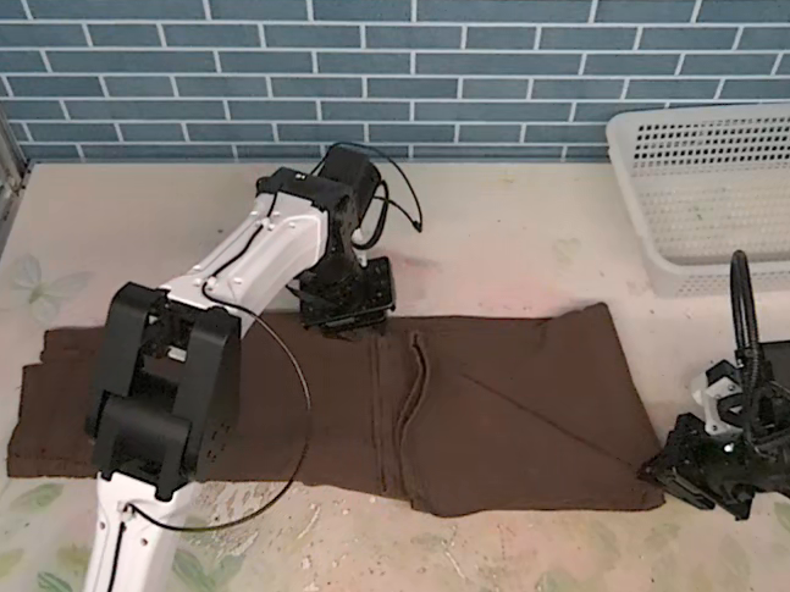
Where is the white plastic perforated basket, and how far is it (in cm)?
(723, 199), 119.9 cm
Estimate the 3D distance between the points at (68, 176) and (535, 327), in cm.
66.9
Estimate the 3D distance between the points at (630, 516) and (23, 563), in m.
0.610
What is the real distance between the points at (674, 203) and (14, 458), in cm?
84.9
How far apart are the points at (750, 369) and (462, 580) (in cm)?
34.2
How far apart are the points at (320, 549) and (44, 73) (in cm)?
70.0
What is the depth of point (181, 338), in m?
0.646
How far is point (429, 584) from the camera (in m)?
0.878
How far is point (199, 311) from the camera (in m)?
0.632
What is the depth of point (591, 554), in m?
0.897
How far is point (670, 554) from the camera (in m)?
0.895
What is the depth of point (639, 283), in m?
1.109
